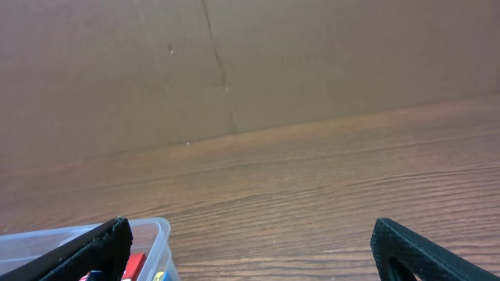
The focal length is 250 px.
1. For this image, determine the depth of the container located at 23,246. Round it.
27 cm
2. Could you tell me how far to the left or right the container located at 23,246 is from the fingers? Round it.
24 cm left
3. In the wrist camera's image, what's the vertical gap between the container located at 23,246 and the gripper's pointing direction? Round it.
15 cm down
